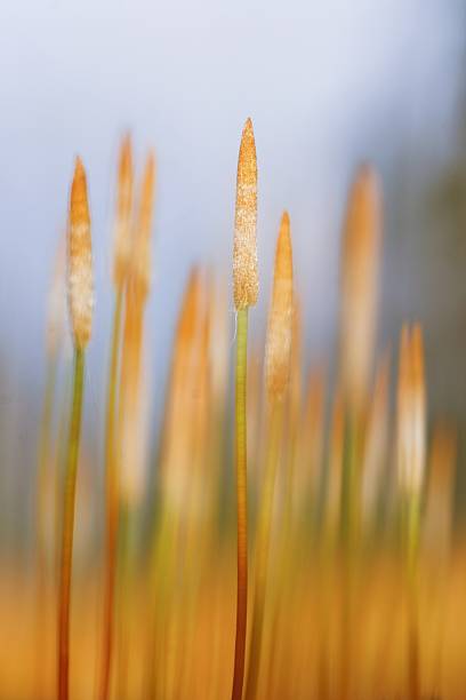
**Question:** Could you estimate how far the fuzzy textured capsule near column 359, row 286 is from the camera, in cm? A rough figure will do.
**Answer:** 5 centimeters

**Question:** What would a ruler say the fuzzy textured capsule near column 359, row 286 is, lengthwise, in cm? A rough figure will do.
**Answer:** 1 centimeter

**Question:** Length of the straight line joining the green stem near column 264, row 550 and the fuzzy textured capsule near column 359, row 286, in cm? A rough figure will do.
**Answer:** 1 centimeter

